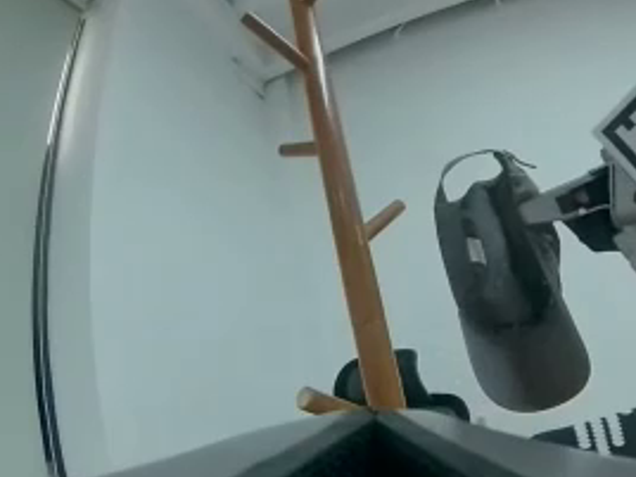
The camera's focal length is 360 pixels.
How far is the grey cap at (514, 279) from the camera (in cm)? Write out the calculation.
Physical span ~ 12.3 cm
Edges: (454, 295), (558, 269)
Span in pixels = sqrt((558 - 454)**2 + (295 - 269)**2) = 107 px
Distance from the camera = focal length * physical span / span in pixels = 360 * 12.3 / 107 = 41.4 cm
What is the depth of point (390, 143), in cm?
176.2
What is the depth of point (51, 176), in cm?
90.2
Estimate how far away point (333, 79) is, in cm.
195.6
